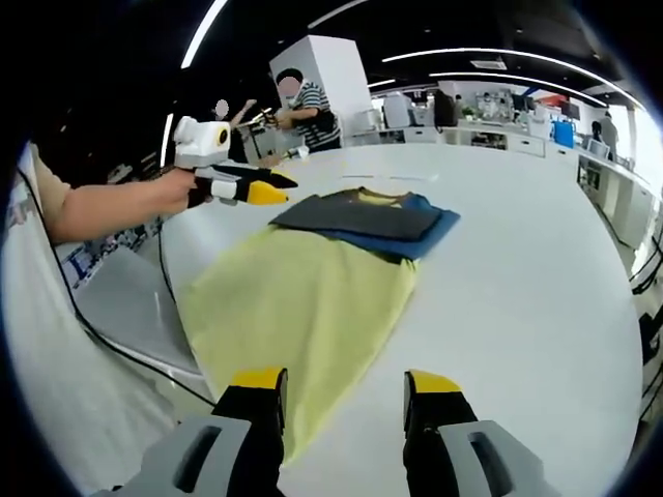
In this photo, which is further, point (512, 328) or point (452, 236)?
point (452, 236)

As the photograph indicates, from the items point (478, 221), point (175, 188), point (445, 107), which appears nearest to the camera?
point (175, 188)

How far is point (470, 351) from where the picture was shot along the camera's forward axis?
14.2cm

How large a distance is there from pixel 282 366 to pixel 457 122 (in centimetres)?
264.3

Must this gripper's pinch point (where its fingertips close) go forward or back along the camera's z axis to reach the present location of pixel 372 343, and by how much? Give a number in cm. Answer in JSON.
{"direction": "forward", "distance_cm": 4.7}

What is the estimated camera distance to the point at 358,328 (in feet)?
0.625

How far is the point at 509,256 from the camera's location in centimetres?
20.9

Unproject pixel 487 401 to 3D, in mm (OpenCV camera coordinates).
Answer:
(103, 93, 106)

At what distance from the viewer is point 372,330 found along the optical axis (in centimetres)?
18.4

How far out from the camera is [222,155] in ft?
0.809

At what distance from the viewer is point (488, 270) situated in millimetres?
202

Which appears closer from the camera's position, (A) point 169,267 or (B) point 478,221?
(B) point 478,221

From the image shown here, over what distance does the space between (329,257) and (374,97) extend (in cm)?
591.1

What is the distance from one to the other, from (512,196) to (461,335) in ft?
1.182

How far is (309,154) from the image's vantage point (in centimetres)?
142.8

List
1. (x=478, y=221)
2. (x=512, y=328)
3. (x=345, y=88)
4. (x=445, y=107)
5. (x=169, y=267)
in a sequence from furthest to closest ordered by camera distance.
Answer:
1. (x=345, y=88)
2. (x=445, y=107)
3. (x=169, y=267)
4. (x=478, y=221)
5. (x=512, y=328)

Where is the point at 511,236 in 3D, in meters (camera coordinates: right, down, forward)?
(0.238, -0.043, 0.234)

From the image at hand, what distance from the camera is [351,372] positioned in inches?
6.19

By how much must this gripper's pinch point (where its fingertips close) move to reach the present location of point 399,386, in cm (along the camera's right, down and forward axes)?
(3.2, 3.1, 1.1)

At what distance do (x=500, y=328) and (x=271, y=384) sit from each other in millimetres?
180

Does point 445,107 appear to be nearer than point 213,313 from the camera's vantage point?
No

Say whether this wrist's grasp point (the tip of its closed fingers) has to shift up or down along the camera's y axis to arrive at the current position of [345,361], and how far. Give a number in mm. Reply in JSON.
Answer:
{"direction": "down", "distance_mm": 21}

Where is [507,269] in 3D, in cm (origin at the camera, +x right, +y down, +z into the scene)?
(18.7, 0.3, 19.4)

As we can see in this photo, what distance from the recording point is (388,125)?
214.4cm

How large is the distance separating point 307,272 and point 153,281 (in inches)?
17.66

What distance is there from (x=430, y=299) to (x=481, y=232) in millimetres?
151

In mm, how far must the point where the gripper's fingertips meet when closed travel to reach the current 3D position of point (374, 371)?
40
